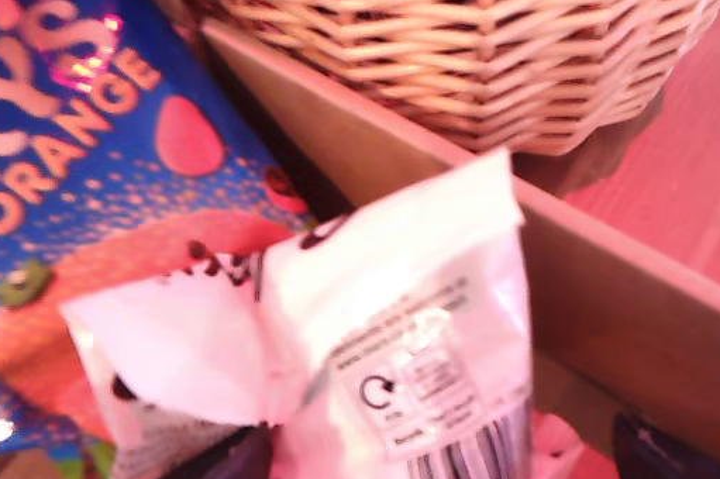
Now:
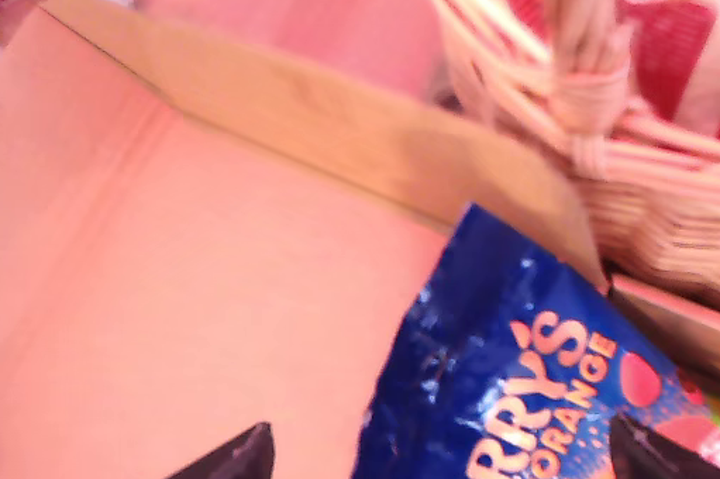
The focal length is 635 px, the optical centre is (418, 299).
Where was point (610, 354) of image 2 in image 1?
[148, 85]
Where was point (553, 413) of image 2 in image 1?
[30, 139]
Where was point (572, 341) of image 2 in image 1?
[89, 47]
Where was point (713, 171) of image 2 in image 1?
out of view
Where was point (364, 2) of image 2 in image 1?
out of view
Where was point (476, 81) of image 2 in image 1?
out of view
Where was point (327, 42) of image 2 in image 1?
out of view
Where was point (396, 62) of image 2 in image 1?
out of view
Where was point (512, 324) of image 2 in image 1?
out of view
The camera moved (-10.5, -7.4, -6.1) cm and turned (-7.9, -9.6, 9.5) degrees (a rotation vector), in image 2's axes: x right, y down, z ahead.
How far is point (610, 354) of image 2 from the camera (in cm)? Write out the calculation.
Match in image 1: (148, 85)
Lens distortion: small
Without the rotation = (148, 85) rotated by (7.9, 9.6, -9.5) degrees = (218, 39)
Parallax in x = 218 - 610 = -392 px
Pixels from centre = 218 - 418 = -200 px
Depth = (focal length × move right - pixels from centre × move ahead) / parallax = (635 × (-10.5) - (-200) × (-6.1)) / (-392) = (-6667.5 - 1220) / (-392) = -7887.5 / (-392) = 20.1 cm
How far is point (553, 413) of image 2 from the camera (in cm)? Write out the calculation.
Match in image 1: (30, 139)
Lens distortion: small
Without the rotation = (30, 139) rotated by (7.9, 9.6, -9.5) degrees = (126, 116)
Parallax in x = 126 - 553 = -427 px
Pixels from centre = 126 - 418 = -292 px
Depth = (focal length × move right - pixels from centre × move ahead) / parallax = (635 × (-10.5) - (-292) × (-6.1)) / (-427) = (-6667.5 - 1781.2) / (-427) = -8448.7 / (-427) = 19.8 cm
